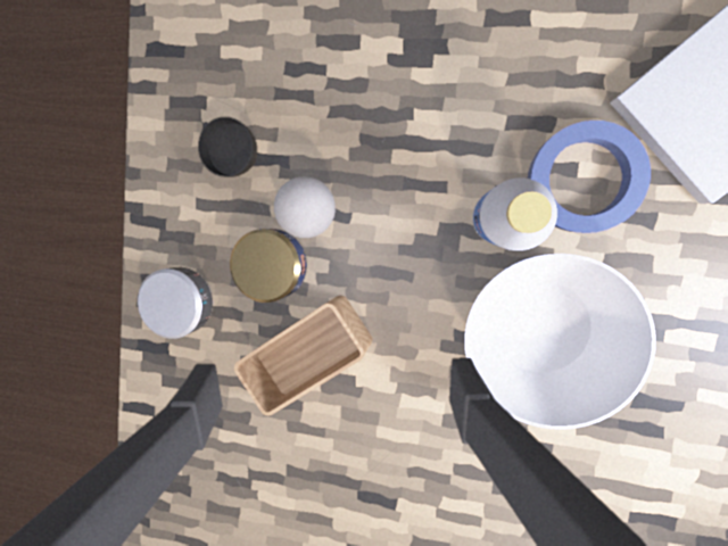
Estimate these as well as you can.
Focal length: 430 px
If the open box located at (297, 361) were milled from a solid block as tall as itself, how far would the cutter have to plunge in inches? 2.1 inches
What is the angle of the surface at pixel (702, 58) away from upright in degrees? 90 degrees
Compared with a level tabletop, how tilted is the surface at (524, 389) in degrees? 56 degrees
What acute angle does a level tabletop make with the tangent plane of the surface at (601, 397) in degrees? 71 degrees
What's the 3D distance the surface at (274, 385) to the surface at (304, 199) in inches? 9.3 inches
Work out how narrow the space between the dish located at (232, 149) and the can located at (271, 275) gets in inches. 2.6 inches
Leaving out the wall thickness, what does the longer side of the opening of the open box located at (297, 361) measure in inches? 5.2 inches
